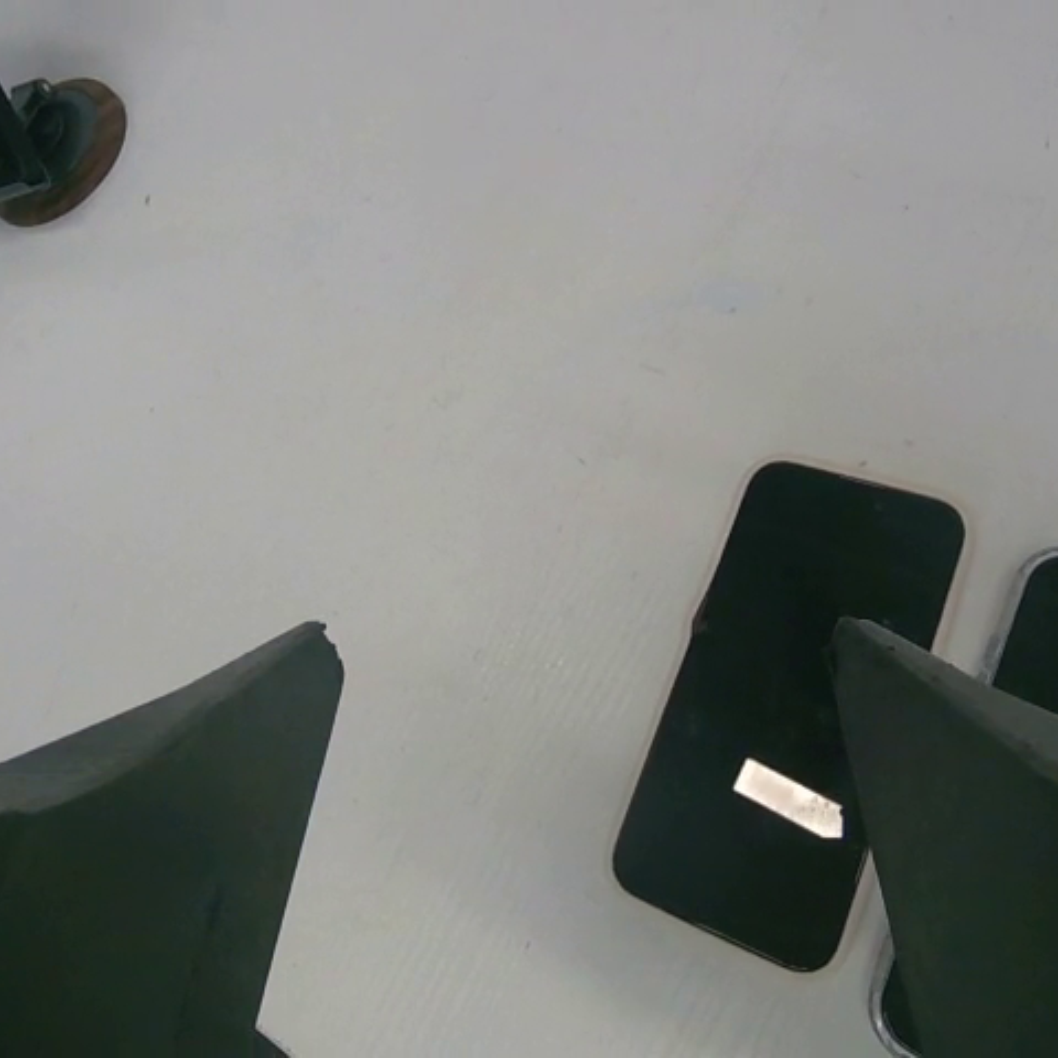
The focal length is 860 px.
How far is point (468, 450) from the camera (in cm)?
33.4
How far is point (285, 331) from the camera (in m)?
0.382
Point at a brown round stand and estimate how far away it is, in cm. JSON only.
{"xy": [89, 111], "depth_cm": 46.2}
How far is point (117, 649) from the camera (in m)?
0.355
